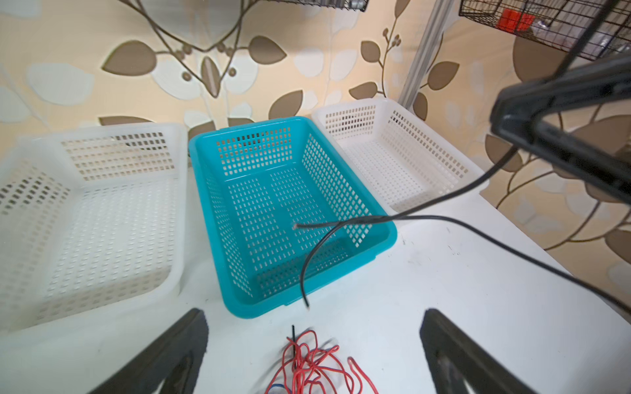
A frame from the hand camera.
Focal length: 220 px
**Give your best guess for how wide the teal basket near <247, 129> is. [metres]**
about 0.263 m

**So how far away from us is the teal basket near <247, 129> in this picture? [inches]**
about 18.4 in

